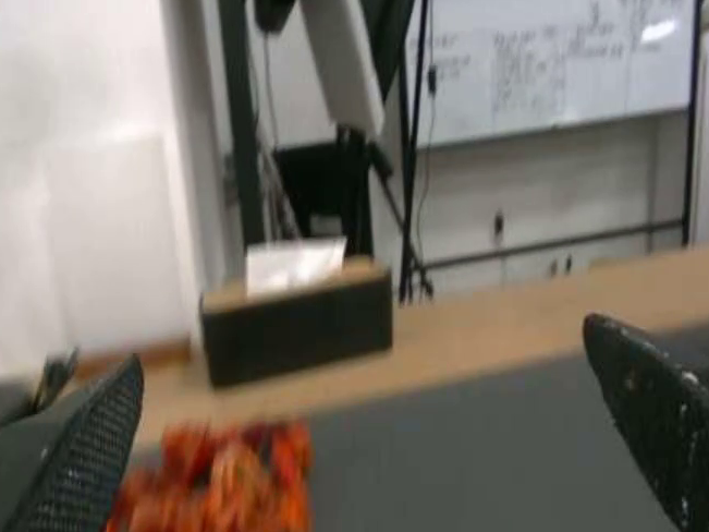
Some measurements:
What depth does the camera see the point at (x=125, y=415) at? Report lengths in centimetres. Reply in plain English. The point at (x=125, y=415) is at a depth of 10.8cm.
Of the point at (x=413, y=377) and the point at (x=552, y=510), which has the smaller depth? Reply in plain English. Between the point at (x=413, y=377) and the point at (x=552, y=510), the one more in the foreground is the point at (x=552, y=510).
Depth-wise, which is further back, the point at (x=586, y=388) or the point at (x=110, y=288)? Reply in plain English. When the point at (x=586, y=388) and the point at (x=110, y=288) are compared by camera distance, the farther is the point at (x=110, y=288).
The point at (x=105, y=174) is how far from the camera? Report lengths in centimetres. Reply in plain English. The distance from the camera to the point at (x=105, y=174) comes out to 67.3cm.
